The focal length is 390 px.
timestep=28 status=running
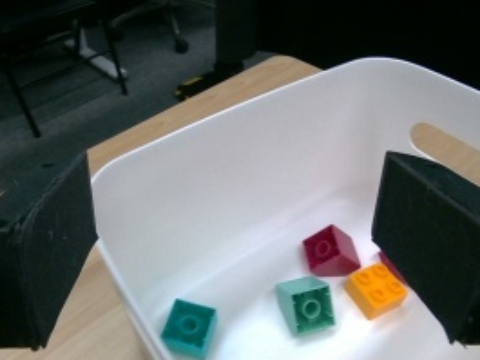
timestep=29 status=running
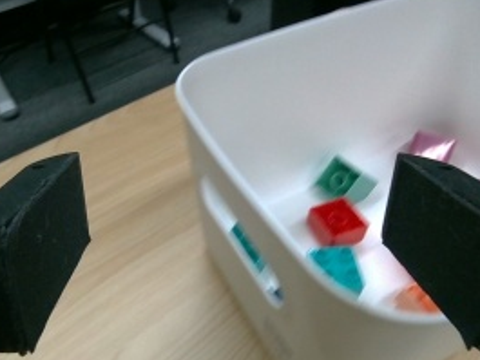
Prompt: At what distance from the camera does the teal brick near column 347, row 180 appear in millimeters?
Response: 315 mm

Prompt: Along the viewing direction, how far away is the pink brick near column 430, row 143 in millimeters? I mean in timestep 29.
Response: 330 mm

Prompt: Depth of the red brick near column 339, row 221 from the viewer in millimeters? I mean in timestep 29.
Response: 290 mm

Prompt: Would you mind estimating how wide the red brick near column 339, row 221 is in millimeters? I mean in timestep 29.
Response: 43 mm

